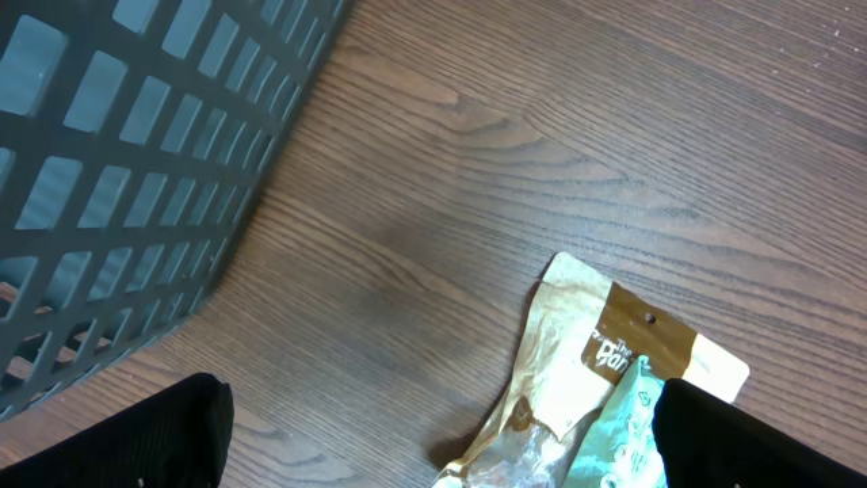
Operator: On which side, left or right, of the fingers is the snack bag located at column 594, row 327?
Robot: Right
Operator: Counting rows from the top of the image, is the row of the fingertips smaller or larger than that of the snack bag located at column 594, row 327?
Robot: Larger
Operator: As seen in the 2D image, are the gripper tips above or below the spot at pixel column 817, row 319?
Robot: Below
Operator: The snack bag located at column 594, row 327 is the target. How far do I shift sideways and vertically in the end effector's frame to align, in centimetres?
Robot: 10.4 cm right; 10.3 cm down
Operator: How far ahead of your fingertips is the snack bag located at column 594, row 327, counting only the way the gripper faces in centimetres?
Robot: 16.6 cm
